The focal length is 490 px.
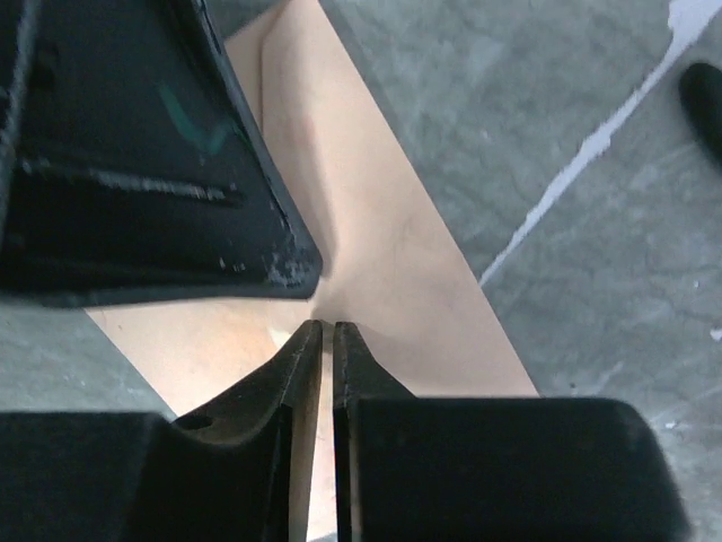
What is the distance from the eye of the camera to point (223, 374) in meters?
0.162

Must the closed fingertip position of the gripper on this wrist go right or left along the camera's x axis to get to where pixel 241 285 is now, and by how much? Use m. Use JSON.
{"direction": "left", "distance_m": 0.019}

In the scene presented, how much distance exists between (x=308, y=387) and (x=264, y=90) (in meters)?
0.075

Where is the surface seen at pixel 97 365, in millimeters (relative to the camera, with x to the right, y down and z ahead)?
(-90, 32, 164)

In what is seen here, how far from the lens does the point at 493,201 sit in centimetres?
13.5

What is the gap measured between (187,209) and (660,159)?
0.390 ft

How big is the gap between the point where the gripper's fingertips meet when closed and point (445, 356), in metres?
0.037

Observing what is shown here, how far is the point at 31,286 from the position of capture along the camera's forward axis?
7.9 centimetres

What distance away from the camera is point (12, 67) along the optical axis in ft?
0.216

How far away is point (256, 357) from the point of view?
0.159 m

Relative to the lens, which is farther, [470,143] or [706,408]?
[706,408]

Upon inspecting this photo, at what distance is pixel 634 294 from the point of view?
0.145 m

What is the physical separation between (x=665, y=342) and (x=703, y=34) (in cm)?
8.6

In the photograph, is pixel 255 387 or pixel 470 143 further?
pixel 470 143

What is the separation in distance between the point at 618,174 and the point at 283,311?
0.102 m

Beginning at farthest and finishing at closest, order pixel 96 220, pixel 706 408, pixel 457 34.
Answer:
pixel 706 408 > pixel 457 34 > pixel 96 220

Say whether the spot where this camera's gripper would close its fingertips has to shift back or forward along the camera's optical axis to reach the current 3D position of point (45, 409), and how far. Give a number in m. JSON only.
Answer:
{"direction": "forward", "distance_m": 0.025}

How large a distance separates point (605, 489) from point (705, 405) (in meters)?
0.164

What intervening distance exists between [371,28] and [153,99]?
5.6 cm

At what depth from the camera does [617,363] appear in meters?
0.155

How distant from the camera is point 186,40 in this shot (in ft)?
0.303

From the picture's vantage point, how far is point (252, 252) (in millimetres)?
118

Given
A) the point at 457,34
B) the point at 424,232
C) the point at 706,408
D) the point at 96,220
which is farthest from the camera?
the point at 706,408

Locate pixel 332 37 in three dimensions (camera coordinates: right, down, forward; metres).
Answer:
(-0.007, -0.057, 0.119)

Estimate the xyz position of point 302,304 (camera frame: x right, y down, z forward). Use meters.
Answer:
(-0.018, 0.010, 0.150)

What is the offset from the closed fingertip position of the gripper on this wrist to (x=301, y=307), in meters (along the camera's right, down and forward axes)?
(-0.008, -0.007, 0.001)
